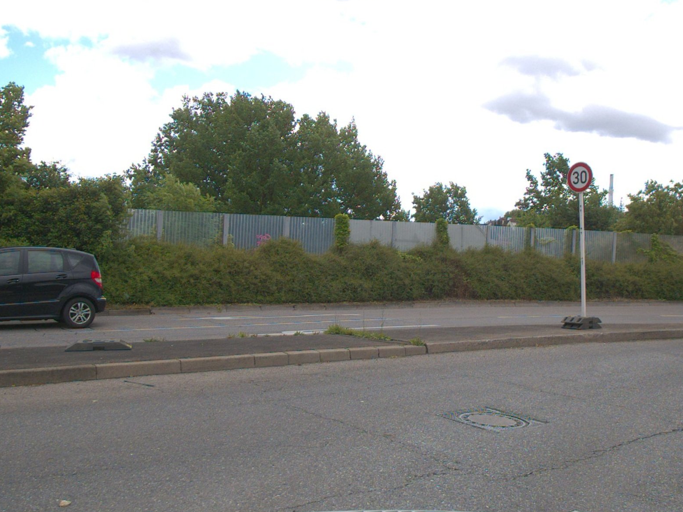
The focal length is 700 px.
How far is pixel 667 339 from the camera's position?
44.6ft

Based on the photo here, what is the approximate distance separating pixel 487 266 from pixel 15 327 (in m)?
15.4

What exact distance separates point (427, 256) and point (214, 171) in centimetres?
2675

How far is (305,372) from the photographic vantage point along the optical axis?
912 cm

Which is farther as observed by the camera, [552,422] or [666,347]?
[666,347]

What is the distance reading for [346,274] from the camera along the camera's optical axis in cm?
2198

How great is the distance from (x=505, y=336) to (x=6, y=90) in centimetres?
1498

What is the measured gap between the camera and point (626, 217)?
103 feet

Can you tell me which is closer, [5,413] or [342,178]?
[5,413]

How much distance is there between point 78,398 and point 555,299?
803 inches

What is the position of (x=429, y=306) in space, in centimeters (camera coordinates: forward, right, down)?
(2212, 278, 151)

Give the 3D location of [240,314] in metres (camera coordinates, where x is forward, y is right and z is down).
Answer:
(18.99, -2.71, 1.48)

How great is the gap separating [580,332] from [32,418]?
9.71 metres

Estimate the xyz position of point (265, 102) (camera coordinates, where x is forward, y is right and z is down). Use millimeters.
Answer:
(48698, -5277, -10084)

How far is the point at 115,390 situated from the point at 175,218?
15.7m

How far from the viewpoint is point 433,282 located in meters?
23.0

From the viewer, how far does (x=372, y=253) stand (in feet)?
74.7

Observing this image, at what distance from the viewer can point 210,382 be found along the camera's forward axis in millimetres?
8300

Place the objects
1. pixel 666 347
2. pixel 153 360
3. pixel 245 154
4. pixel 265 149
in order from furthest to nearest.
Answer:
pixel 245 154, pixel 265 149, pixel 666 347, pixel 153 360

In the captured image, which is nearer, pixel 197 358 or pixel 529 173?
pixel 197 358

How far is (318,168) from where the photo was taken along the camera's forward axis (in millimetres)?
46742

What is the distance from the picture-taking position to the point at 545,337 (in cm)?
1220

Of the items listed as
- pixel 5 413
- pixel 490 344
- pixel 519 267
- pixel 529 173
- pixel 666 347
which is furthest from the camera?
pixel 529 173
